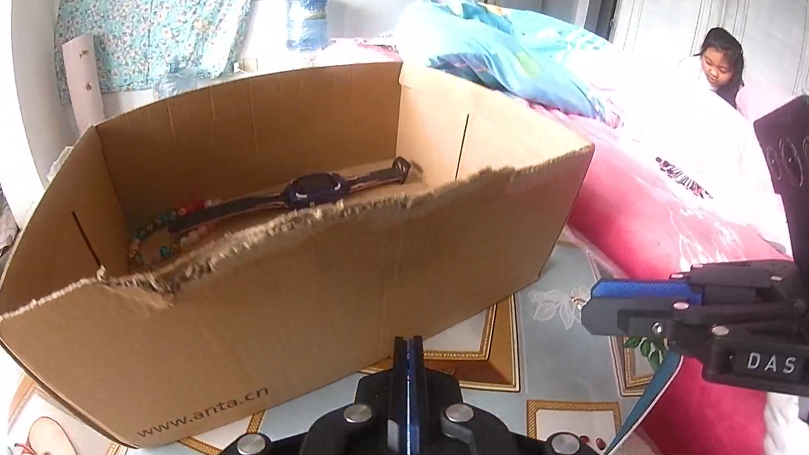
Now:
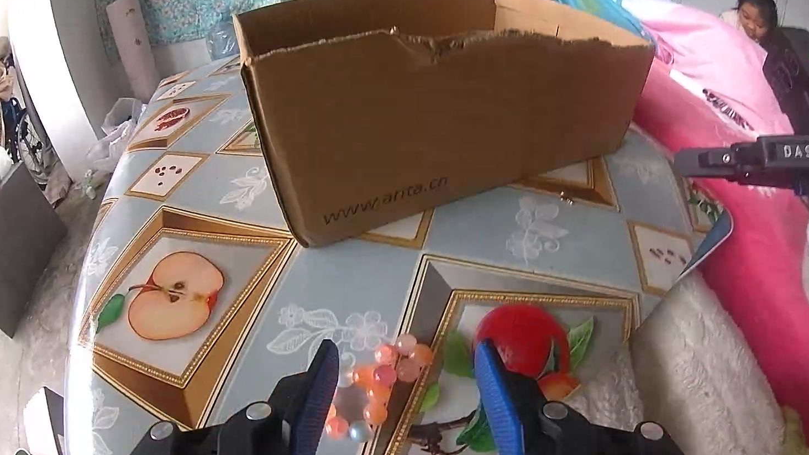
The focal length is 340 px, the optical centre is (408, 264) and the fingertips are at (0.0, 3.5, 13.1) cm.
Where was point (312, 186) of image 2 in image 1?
[108, 415]
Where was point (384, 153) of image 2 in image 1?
[166, 388]
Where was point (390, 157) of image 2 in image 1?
[177, 390]
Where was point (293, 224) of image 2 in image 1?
[111, 436]
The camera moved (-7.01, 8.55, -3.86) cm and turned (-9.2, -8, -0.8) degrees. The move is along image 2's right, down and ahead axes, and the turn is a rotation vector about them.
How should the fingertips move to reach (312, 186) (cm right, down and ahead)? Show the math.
In image 1: (108, 415)
Lens distortion: too large to triangulate
Depth by eye: about 15.8 cm
Right of the camera: about -4.7 cm
Down from the camera: about -3.8 cm
From the fingertips = (right, down, depth) - fingertips = (-4.7, -3.8, 15.8) - (0.0, 3.5, 13.1) = (-4.7, -7.3, 2.7) cm
Would closing now pinch that exact spot? no
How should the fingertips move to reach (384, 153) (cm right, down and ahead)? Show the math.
In image 1: (166, 388)
Lens distortion: too large to triangulate
Depth by eye: about 16.3 cm
Right of the camera: about -1.2 cm
Down from the camera: about -5.5 cm
From the fingertips = (right, down, depth) - fingertips = (-1.2, -5.5, 16.3) - (0.0, 3.5, 13.1) = (-1.2, -9.0, 3.2) cm
Would closing now pinch that exact spot? no
